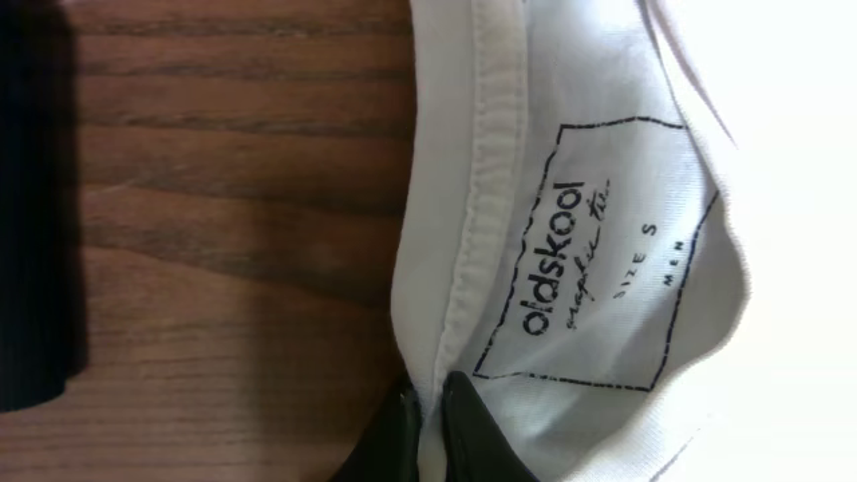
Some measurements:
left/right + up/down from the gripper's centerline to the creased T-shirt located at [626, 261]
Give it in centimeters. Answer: Right by 4.2 cm, up by 2.8 cm.
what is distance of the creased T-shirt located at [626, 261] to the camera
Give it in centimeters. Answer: 9.1 cm.
